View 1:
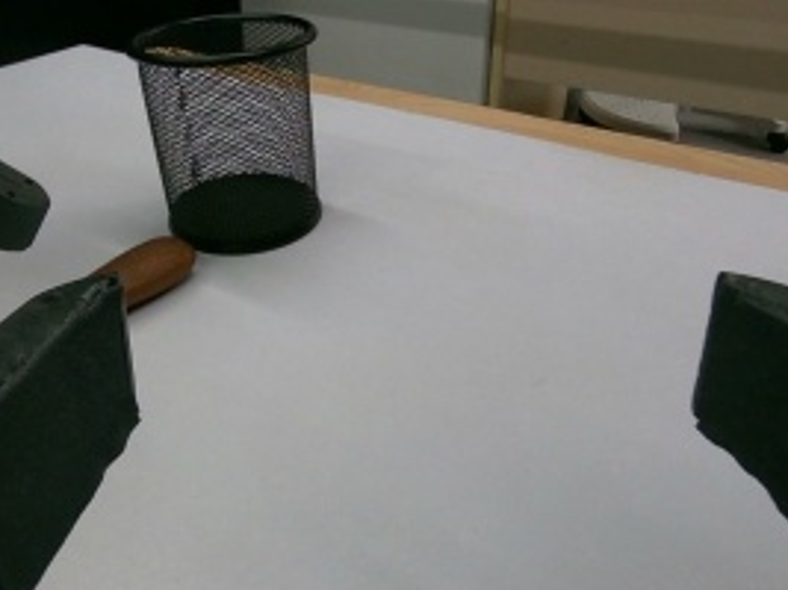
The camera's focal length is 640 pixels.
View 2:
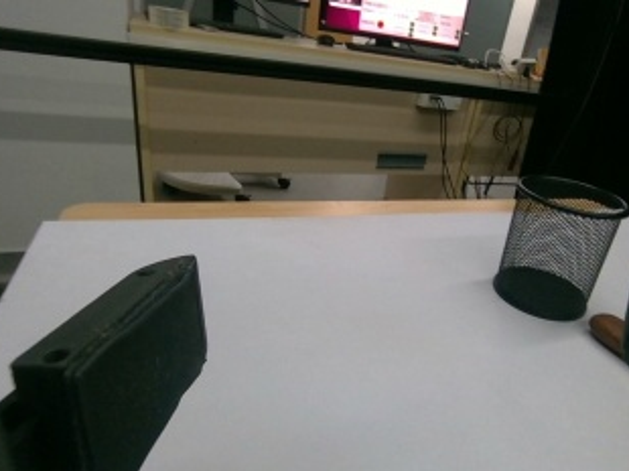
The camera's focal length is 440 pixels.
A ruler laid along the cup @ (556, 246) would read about 12.4 cm.
